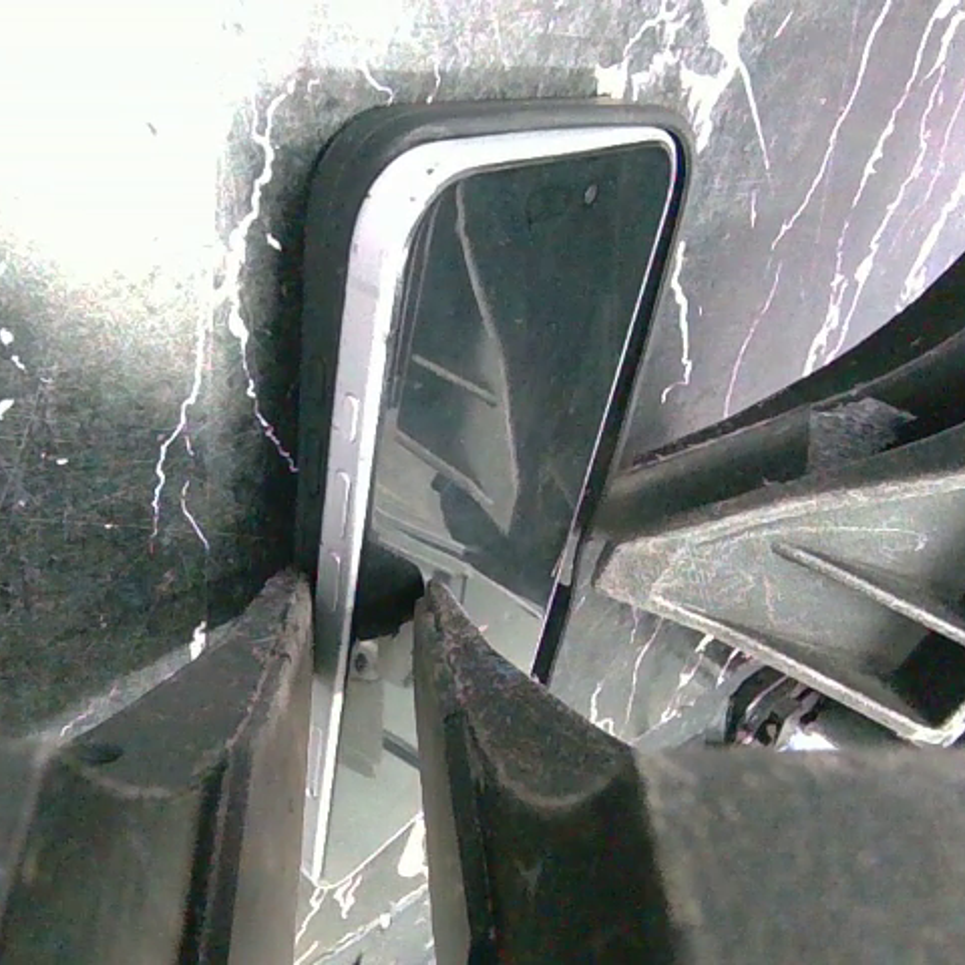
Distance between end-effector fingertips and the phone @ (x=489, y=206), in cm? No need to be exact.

That's about 7 cm.

